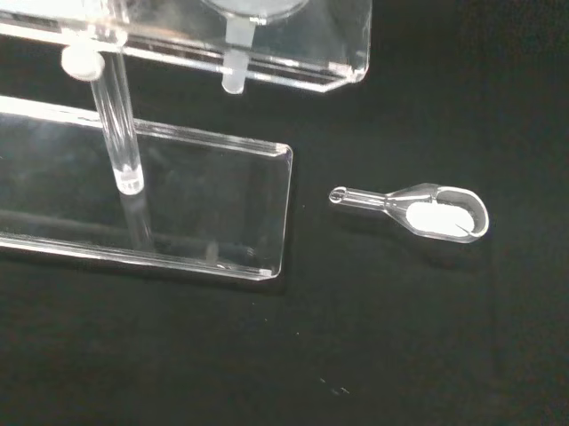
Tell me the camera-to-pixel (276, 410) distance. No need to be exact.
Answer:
Roughly 0.30 m.
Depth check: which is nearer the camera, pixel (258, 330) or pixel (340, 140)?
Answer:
Pixel (258, 330).
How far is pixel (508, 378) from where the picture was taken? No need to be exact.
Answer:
Roughly 0.33 m.
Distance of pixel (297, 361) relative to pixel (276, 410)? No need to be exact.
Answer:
Roughly 0.03 m.
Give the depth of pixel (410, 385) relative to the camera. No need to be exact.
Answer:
Roughly 0.32 m.
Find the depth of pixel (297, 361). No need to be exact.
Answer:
Roughly 0.32 m.
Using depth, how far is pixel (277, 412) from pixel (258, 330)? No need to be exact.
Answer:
Roughly 0.05 m.
